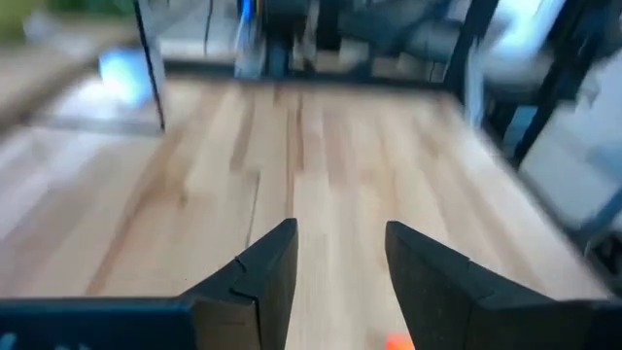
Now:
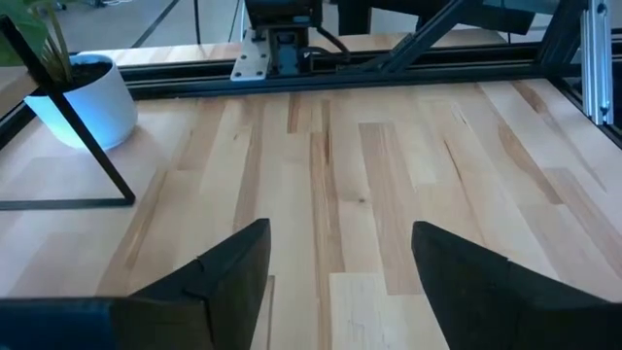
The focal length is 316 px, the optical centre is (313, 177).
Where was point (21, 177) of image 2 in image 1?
[75, 113]
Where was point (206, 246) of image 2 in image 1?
[215, 159]
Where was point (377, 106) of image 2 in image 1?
[335, 101]
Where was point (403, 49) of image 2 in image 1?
[356, 66]
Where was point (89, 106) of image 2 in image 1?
[139, 68]
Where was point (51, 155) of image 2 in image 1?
[95, 103]
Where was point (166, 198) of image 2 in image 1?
[186, 134]
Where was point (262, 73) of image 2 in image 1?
[256, 71]
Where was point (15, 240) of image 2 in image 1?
[78, 146]
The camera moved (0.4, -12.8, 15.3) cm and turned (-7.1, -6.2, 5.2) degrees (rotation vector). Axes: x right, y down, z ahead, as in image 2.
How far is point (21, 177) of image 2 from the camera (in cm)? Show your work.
In image 1: (75, 113)
Lens distortion: small
Without the rotation = (75, 113) rotated by (7.1, 6.2, -5.2) degrees = (113, 97)
Disparity in x = 113 - 21 = 92 px
Pixels from centre = 113 - 313 = -200 px
Depth = (focal length * move right - pixels from centre * move ahead) / disparity = (316 * 0.4 - (-200) * 15.3) / 92 = (126.4 - (-3060)) / 92 = 3186.4 / 92 = 34.6 cm
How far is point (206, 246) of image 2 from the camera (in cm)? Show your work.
In image 1: (215, 159)
Lens distortion: small
Without the rotation = (215, 159) rotated by (7.1, 6.2, -5.2) degrees = (247, 128)
Disparity in y = 128 - 246 = -118 px
Pixels from centre = 128 - 177 = -49 px
Depth = (focal length * move down - pixels from centre * move ahead) / disparity = (316 * (-12.8) - (-49) * 15.3) / (-118) = (-4044.8 - (-749.7)) / (-118) = -3295.1 / (-118) = 27.9 cm
